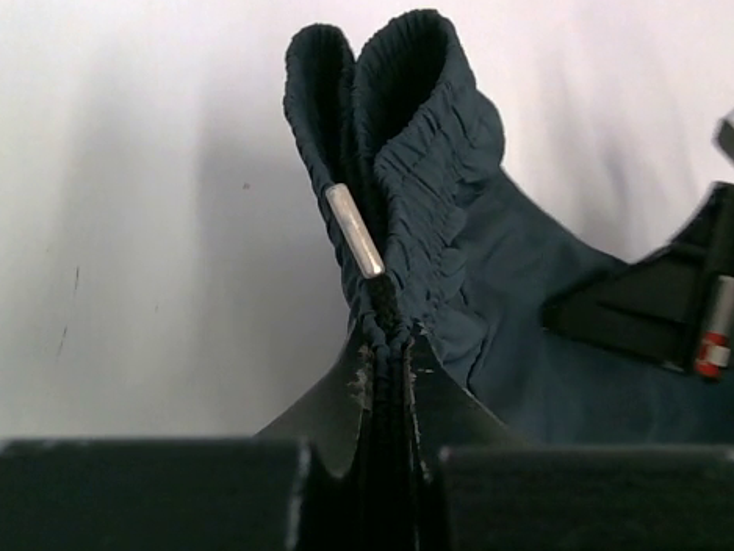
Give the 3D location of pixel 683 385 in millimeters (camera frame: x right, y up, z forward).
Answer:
(183, -64, 346)

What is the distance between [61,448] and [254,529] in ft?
0.043

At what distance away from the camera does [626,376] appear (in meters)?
0.337

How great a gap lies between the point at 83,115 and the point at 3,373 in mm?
118

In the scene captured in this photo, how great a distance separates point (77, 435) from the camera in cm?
24.1

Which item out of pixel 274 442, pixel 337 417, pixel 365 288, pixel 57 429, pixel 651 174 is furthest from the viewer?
pixel 651 174

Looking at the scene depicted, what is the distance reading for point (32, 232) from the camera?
25.7 cm

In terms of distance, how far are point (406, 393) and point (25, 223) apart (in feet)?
0.718

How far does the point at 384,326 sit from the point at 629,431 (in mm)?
250

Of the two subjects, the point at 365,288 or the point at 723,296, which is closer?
the point at 365,288

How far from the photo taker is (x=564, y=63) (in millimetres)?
431

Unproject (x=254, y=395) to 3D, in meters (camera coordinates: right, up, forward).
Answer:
(-0.050, -0.052, 0.272)

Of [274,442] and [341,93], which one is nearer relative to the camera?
[274,442]

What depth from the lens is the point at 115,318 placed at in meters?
0.259

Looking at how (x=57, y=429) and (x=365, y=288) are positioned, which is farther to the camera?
(x=57, y=429)

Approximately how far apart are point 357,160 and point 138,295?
0.150 meters

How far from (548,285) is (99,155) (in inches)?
9.31

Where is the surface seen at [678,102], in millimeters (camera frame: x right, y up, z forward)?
(249, 139, 474)

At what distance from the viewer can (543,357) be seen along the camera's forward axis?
0.324 metres

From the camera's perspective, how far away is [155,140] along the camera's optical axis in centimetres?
29.1

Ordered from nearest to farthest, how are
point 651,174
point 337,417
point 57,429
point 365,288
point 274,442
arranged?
point 274,442, point 337,417, point 365,288, point 57,429, point 651,174

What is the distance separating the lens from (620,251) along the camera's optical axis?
1.294ft

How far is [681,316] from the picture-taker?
0.293m
